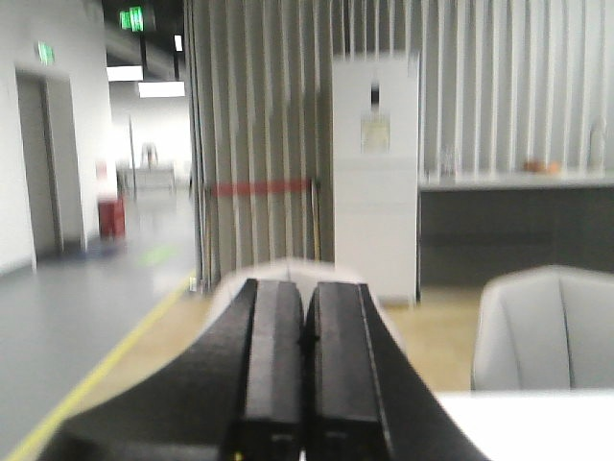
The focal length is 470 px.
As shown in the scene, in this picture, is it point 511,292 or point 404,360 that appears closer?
point 404,360

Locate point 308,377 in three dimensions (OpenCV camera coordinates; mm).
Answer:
(0, 30, 83)

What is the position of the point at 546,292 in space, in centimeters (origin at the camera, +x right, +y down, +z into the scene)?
(54.5, 19.0, 108.3)

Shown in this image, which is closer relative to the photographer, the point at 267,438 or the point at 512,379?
the point at 267,438

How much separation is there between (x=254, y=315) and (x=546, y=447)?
801 millimetres

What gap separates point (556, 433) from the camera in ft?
2.470

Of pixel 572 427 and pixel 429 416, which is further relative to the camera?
pixel 572 427

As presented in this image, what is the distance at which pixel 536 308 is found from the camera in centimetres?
106.5

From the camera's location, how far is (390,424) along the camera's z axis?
0.070 meters

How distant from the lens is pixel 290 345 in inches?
3.54

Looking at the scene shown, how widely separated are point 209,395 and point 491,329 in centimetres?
106.0

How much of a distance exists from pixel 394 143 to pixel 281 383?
129.70 inches

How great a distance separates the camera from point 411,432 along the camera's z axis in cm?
6.8

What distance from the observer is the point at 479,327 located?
3.421 ft

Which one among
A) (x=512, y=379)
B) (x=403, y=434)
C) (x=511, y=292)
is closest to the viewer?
(x=403, y=434)

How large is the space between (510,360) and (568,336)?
0.513 ft

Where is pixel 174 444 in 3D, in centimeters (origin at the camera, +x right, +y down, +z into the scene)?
(-1.8, 3.1, 6.2)

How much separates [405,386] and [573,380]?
3.866ft

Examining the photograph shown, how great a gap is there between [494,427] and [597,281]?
50.8 centimetres

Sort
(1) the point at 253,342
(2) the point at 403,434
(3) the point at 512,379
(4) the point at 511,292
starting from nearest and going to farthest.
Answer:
(2) the point at 403,434 → (1) the point at 253,342 → (3) the point at 512,379 → (4) the point at 511,292

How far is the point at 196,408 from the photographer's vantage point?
0.069 metres

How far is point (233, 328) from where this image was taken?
9.2 cm

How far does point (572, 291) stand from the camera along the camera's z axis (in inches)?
42.54
